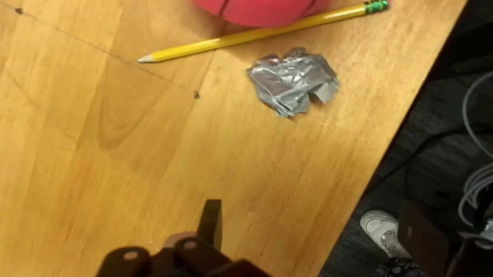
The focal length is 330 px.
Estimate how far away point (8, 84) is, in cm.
27.4
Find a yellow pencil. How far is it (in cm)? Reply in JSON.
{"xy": [207, 43], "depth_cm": 24.5}
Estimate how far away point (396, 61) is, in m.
0.234
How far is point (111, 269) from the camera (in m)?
0.100
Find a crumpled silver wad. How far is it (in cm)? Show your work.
Location: (293, 81)
Opposite edges: (257, 96), (329, 65)
Size in the image = sqrt((329 - 257)^2 + (96 - 65)^2) = 78 px
Actual size: about 5.3 cm
Depth = focal length * actual size / size in the image = 330 * 5.3 / 78 = 22.4 cm
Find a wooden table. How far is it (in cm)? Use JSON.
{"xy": [138, 182], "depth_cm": 27.2}
